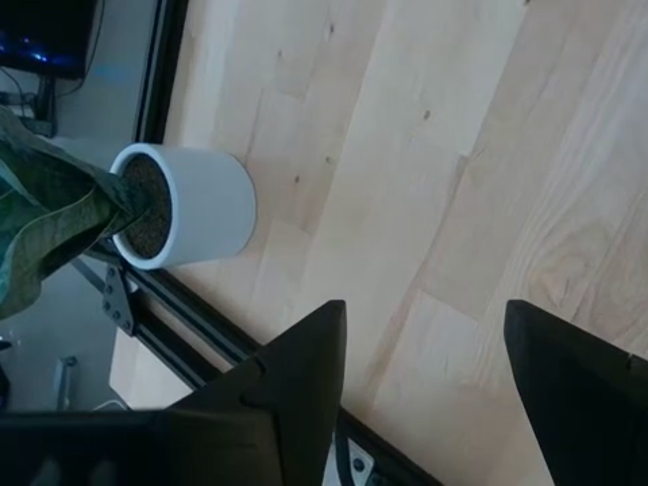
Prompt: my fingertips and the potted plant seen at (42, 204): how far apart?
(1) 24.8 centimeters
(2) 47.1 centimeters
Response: 1

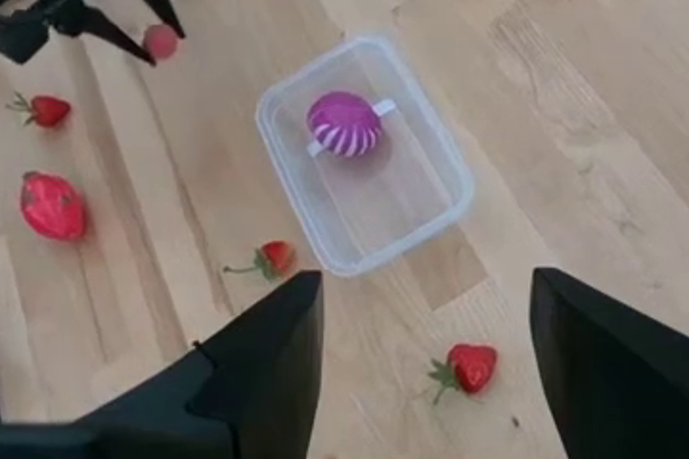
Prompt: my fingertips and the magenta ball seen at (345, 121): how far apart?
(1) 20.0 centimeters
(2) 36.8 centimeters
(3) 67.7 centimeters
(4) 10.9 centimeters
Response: 2

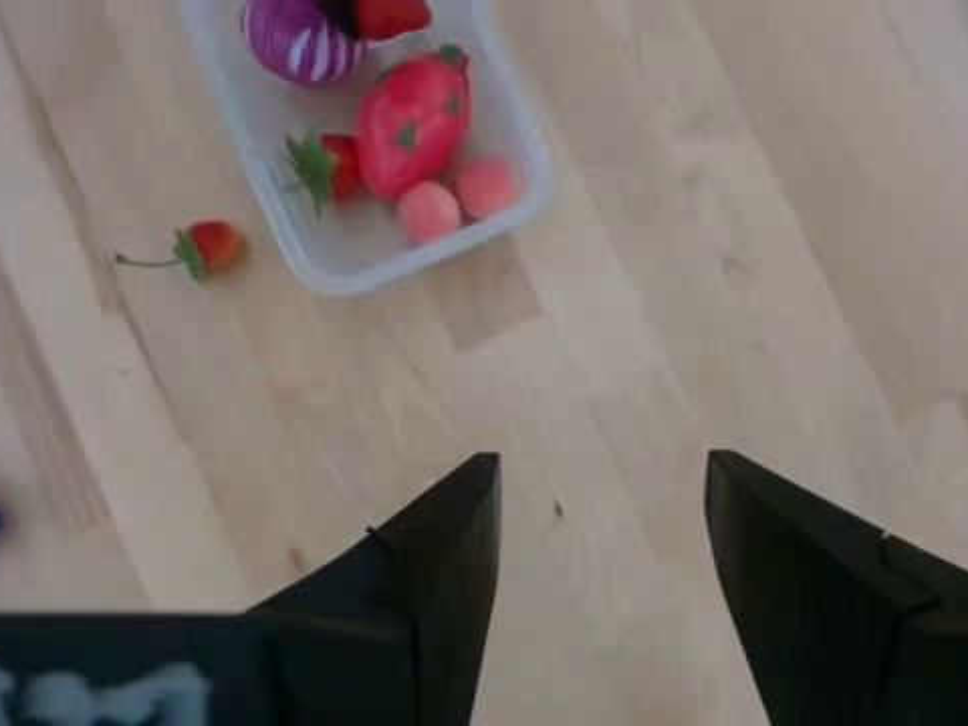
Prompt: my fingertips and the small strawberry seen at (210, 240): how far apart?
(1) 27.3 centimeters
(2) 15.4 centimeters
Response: 1

